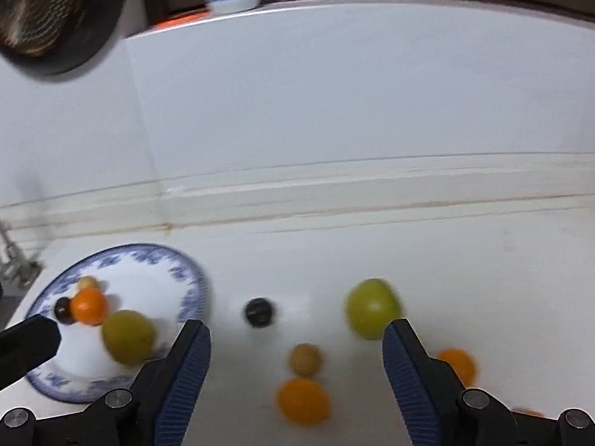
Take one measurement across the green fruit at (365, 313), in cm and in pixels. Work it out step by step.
Real size ≈ 4.5 cm
Endpoints: (351, 328), (391, 289)
Apparent size = √((391 - 351)² + (328 - 289)²) = 56 px
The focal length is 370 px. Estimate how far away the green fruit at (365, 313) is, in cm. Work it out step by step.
Depth = focal length · real size / apparent size = 370 · 4.5 / 56 = 29.7 cm
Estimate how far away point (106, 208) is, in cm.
46.6
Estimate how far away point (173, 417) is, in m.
0.077
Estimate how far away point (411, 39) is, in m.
0.354
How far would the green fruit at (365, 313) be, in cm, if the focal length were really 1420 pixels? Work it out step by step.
Depth = focal length · real size / apparent size = 1420 · 4.5 / 56 = 114.1 cm
